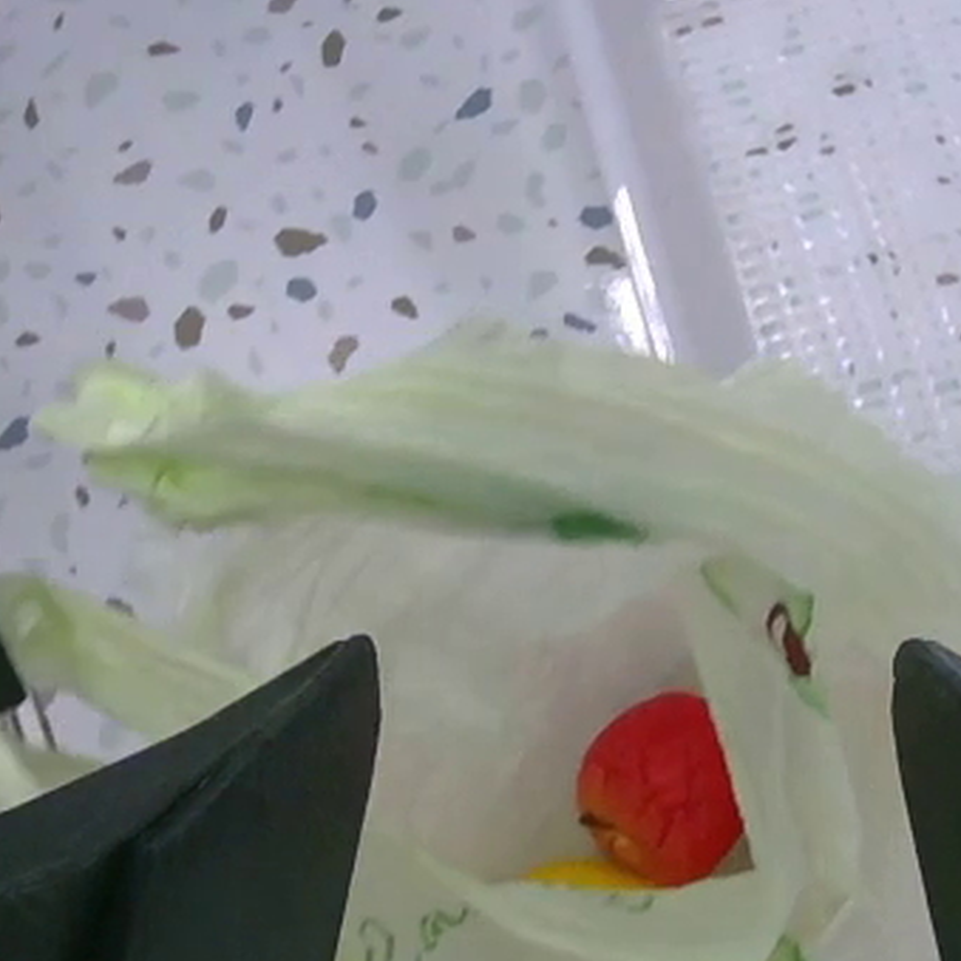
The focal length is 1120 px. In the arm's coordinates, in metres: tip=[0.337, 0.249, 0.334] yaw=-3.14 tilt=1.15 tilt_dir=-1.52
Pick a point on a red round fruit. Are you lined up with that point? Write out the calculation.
Red round fruit: pixel (656, 786)
Spot straight below the gripper: (718, 778)
Gap right in the picture ~ -0.022 m
Gap up in the picture ~ -0.003 m
Picture right, in the arm's axes = (cos(yaw), sin(yaw)) = (cos(-3.14), sin(-3.14)) = (-1.000, -0.002)
Picture up, in the arm's axes = (-sin(yaw), cos(yaw)) = (0.002, -1.000)
Move = gap right * picture right + gap up * picture up = -0.022 * (-1.000, -0.002) + (-0.003) * (0.002, -1.000) = (0.022, 0.003) m
Goal = tip + move = (0.337, 0.249) + (0.022, 0.003) = (0.359, 0.252) m
Distance to move = sqrt(0.022**2 + 0.003**2) = 0.022 m
Lined up (within 0.02 m)? 0.022 >= 0.02, so no
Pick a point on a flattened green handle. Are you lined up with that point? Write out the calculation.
Flattened green handle: pixel (426, 443)
Spot straight below the gripper: (718, 778)
Gap right in the picture ~ -0.041 m
Gap up in the picture ~ 0.046 m
Picture right, in the arm's axes = (cos(yaw), sin(yaw)) = (cos(-3.14), sin(-3.14)) = (-1.000, -0.002)
Picture up, in the arm's axes = (-sin(yaw), cos(yaw)) = (0.002, -1.000)
Move = gap right * picture right + gap up * picture up = -0.041 * (-1.000, -0.002) + 0.046 * (0.002, -1.000) = (0.041, -0.046) m
Goal = tip + move = (0.337, 0.249) + (0.041, -0.046) = (0.378, 0.203) m
Distance to move = sqrt(0.041**2 + (-0.046)**2) = 0.062 m
Lined up (within 0.02 m)? 0.062 >= 0.02, so no
